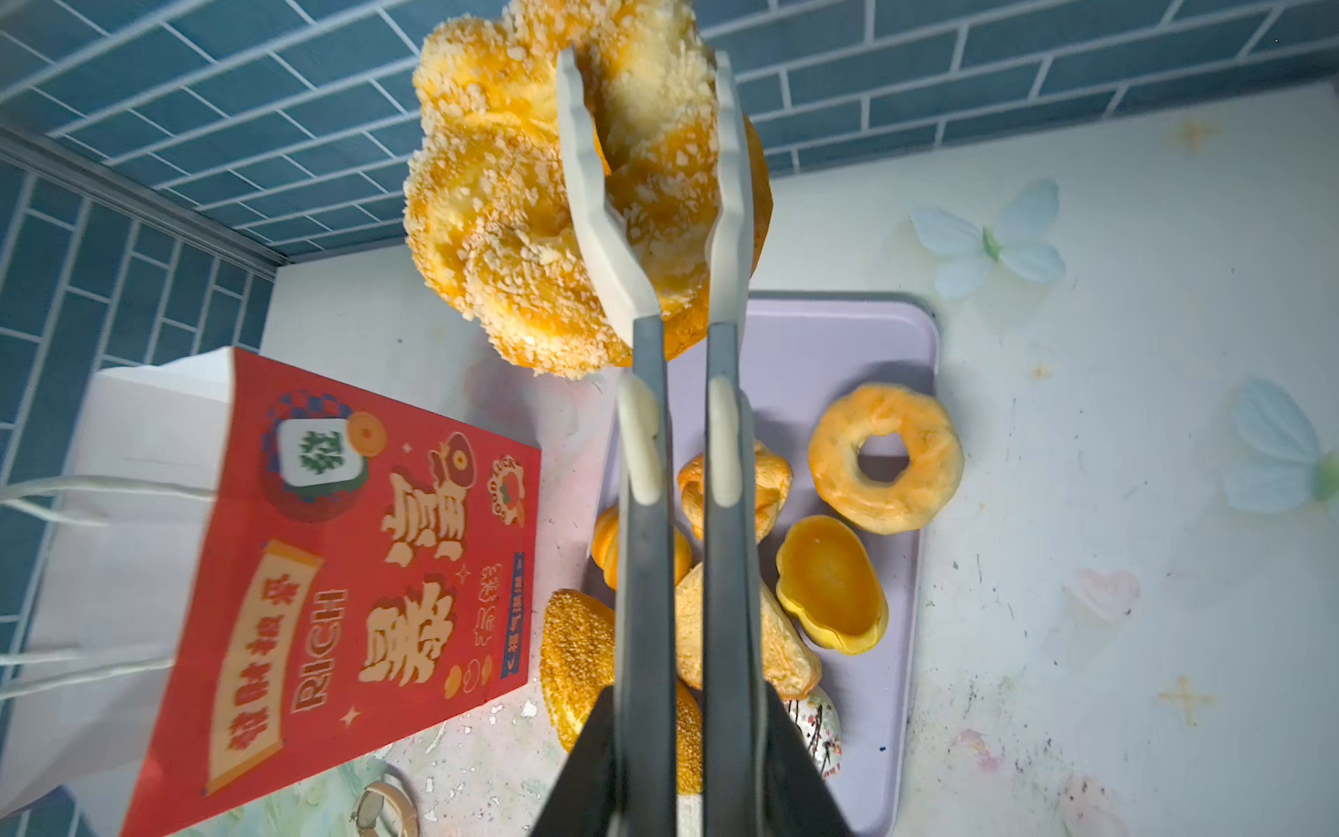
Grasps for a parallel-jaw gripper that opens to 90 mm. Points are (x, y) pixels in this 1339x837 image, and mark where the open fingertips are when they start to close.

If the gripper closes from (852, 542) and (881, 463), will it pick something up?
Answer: Yes

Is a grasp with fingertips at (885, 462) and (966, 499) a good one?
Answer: Yes

